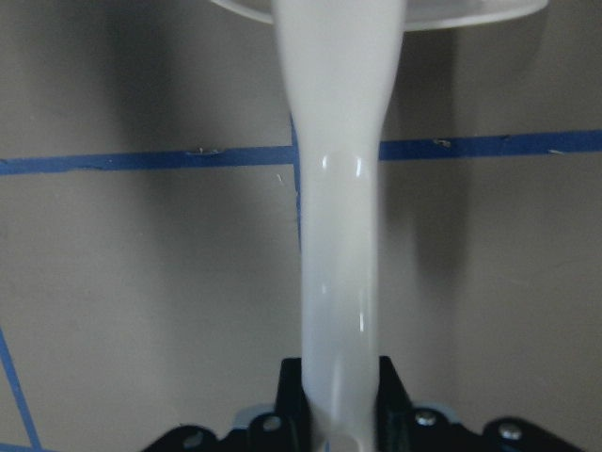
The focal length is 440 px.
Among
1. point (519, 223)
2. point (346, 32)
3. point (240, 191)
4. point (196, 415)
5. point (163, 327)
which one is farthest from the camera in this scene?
point (196, 415)

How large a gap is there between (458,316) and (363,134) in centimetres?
15.2

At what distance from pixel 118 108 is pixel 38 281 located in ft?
0.458

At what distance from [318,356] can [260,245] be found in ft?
0.423

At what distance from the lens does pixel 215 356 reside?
0.938 feet

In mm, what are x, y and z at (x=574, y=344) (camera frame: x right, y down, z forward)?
(145, 62, 232)

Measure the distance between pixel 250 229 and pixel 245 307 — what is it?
0.170ft

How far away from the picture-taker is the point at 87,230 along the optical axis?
274mm

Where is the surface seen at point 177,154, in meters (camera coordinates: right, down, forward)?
(-0.070, -0.041, 0.244)

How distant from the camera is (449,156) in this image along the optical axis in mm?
214

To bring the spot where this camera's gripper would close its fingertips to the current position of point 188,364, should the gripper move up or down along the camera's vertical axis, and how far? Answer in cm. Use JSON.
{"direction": "down", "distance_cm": 3.4}

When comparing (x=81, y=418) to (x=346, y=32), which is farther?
(x=81, y=418)

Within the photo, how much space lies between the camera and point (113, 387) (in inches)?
12.41

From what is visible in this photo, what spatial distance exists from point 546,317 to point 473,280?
0.141ft

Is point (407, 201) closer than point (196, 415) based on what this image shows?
Yes

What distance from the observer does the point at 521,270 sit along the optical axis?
0.225 metres

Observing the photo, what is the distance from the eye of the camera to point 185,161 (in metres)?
0.244

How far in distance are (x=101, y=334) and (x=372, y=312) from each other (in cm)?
23.7

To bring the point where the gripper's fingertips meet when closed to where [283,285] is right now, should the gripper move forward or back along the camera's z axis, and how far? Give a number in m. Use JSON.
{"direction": "forward", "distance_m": 0.097}

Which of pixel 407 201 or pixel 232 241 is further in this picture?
pixel 232 241

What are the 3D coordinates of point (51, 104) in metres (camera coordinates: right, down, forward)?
(-0.145, -0.071, 0.250)

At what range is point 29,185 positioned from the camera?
272 mm

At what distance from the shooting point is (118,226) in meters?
0.268

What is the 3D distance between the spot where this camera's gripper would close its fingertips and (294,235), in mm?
102

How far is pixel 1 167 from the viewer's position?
0.272 meters

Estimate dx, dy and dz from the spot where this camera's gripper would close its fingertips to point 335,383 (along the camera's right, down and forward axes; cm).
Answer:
(-0.3, -1.2, -3.2)

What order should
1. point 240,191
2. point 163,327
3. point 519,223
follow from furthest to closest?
point 163,327
point 240,191
point 519,223
